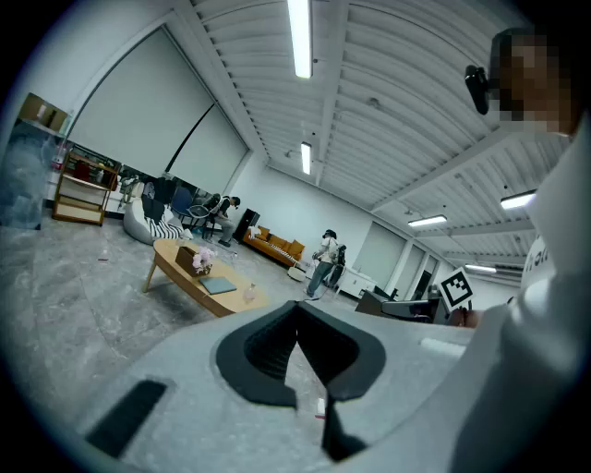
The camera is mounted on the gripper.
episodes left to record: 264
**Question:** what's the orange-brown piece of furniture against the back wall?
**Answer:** a sofa

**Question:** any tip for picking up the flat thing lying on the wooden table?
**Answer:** slide it to the table's edge and grip it by its thin side.

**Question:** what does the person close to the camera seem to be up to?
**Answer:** holding or moving a hand-held gripper

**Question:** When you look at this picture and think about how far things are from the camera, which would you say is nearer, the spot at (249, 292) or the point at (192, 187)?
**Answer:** the spot at (249, 292)

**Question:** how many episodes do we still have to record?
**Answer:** 264 episodes

